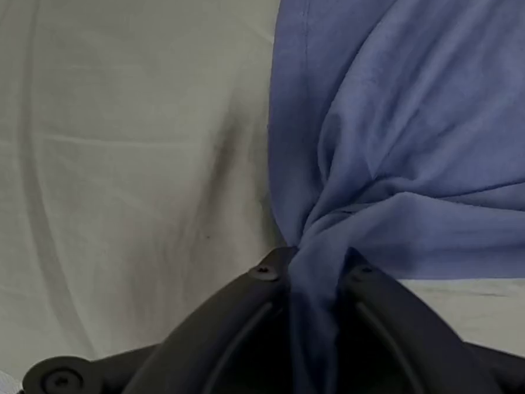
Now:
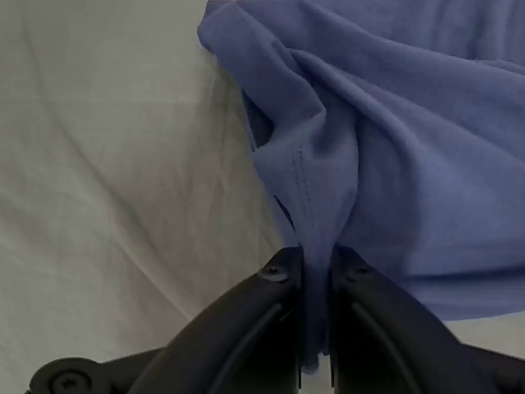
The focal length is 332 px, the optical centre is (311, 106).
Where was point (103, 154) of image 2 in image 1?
out of view
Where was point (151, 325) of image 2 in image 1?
[238, 43]
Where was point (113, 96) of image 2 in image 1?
out of view
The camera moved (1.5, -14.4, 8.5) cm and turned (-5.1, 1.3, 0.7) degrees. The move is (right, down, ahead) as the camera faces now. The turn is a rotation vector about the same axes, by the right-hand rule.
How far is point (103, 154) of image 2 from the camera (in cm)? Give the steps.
Match in image 1: out of view, so can't triangulate
Estimated depth: about 13.7 cm
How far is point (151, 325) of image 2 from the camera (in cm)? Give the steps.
Match in image 1: (238, 43)
Lens distortion: too large to triangulate
Estimated depth: about 10.6 cm
